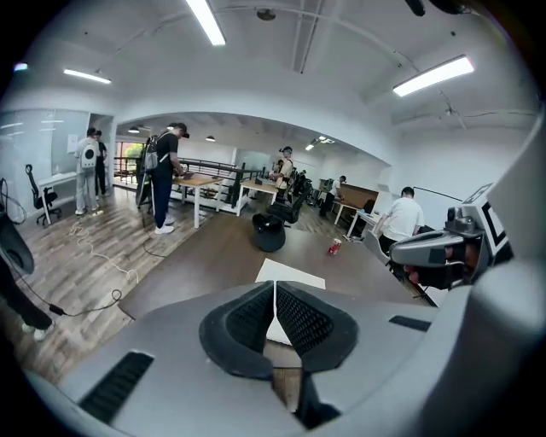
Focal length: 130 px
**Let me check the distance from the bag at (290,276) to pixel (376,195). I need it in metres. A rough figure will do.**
3.9

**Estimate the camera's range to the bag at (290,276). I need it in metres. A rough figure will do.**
0.5

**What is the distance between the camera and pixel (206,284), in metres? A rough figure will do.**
0.4

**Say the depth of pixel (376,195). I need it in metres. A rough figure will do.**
3.0

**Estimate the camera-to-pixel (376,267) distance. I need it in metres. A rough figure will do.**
0.7

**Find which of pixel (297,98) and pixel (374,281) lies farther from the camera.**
pixel (297,98)

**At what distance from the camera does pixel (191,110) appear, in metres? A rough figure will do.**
2.1

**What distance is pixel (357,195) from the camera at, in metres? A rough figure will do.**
3.8

